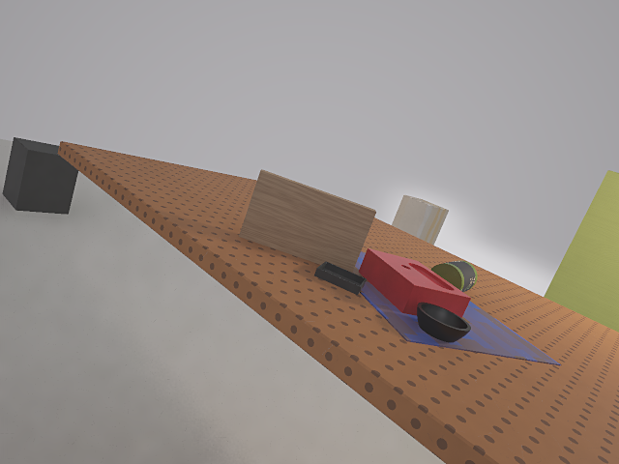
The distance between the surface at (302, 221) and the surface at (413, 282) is 7 inches.
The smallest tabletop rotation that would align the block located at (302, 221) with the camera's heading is 86°.
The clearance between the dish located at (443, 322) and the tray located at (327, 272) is 3 inches.
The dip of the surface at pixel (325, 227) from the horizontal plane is 90°.
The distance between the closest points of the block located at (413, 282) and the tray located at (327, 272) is 1 inch.
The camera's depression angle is 12°.
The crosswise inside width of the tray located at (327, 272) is 2 inches.
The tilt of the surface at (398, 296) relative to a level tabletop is 90°.
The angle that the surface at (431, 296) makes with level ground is 90°.
